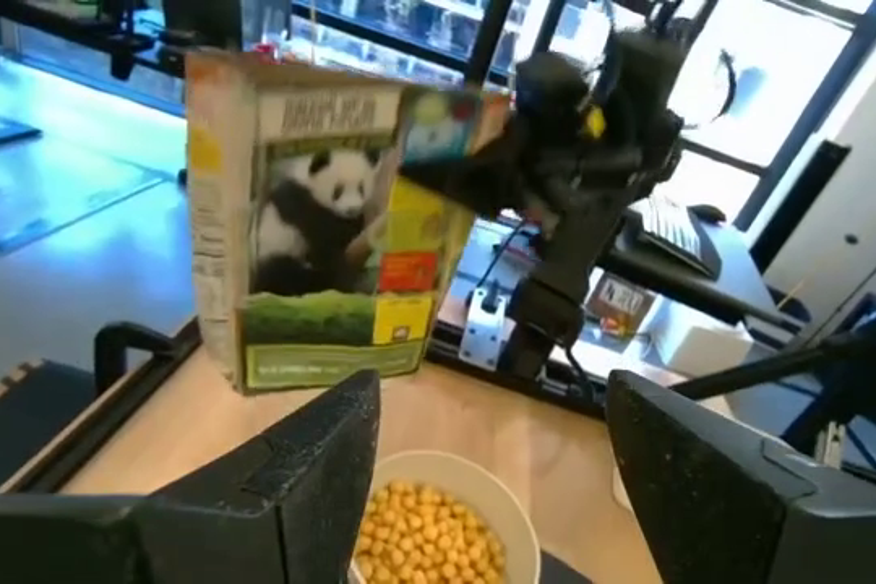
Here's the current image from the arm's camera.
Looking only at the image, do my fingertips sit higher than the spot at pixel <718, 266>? No.
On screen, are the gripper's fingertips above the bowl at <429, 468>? Yes.
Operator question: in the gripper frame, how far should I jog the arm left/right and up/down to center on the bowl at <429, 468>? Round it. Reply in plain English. The alignment correction needed for the bowl at <429, 468> in the end effector's frame is 1 in left and 9 in down.
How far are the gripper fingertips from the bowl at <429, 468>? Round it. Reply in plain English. The gap from the gripper tips to the bowl at <429, 468> is around 14 in.
